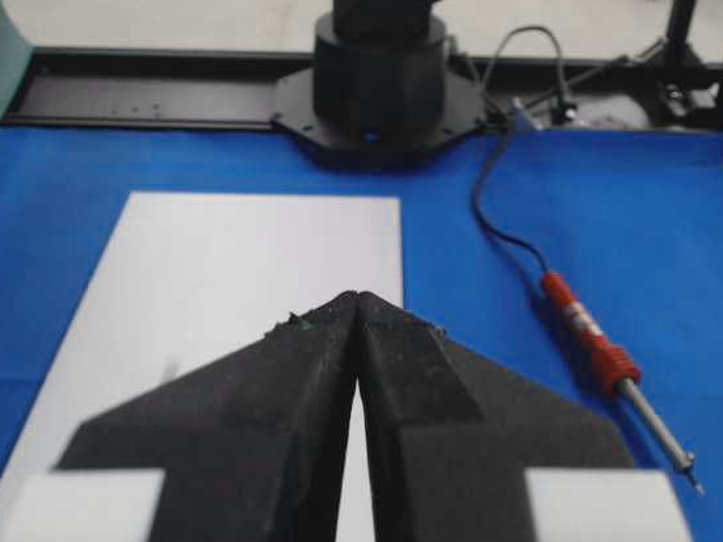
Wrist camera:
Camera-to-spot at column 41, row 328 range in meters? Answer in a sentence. In this image, the depth of the spot at column 41, row 328 is roughly 0.500 metres.
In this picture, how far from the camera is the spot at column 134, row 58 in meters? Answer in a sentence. The spot at column 134, row 58 is at a depth of 0.816 metres.
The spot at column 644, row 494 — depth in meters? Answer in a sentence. The z-distance from the camera to the spot at column 644, row 494 is 0.067 metres.
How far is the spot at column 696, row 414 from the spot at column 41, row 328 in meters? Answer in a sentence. Taking depth into account, the spot at column 696, row 414 and the spot at column 41, row 328 are 0.380 metres apart.
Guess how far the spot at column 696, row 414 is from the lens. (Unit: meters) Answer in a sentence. The estimated depth of the spot at column 696, row 414 from the camera is 0.453 metres.
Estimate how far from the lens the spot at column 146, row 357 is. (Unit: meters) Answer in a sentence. The estimated depth of the spot at column 146, row 357 from the camera is 0.477 metres.
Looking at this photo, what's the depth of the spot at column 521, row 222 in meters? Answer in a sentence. In camera coordinates, the spot at column 521, row 222 has a depth of 0.611 metres.
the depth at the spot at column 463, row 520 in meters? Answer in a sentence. Measured from the camera, the spot at column 463, row 520 is 0.065 metres away.
